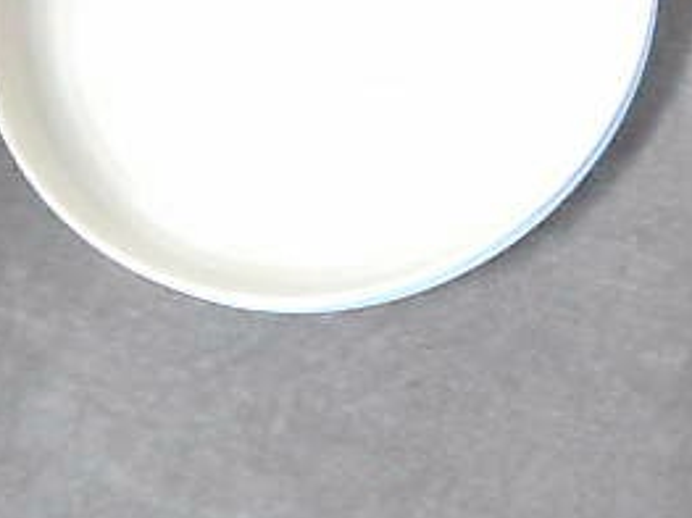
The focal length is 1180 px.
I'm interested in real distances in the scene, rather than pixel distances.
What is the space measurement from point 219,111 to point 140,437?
102 mm

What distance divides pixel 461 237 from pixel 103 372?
116 mm

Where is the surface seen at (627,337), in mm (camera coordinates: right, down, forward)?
(78, 22, 333)

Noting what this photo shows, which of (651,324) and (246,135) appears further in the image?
(246,135)

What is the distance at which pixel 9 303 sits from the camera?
0.38 metres

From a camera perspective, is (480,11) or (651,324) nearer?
(651,324)

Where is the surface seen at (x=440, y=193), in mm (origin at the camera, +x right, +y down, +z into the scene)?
(28, -19, 349)

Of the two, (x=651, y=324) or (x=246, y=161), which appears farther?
(x=246, y=161)

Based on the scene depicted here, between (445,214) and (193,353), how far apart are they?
0.09 metres

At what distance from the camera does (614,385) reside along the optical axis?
330mm

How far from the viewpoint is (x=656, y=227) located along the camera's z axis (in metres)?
0.34

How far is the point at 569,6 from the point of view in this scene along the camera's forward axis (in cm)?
35.5

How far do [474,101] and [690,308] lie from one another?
0.09 m

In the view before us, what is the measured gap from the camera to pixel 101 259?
14.75 inches

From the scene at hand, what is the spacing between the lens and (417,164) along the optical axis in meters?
0.35

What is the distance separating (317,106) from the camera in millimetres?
364

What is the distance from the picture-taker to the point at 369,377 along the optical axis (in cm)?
34.6

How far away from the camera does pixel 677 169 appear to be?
0.34 meters

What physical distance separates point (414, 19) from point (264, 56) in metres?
0.05

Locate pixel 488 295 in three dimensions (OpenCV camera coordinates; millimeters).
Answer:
(41, 11, 345)

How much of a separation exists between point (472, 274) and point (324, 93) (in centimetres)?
7.3
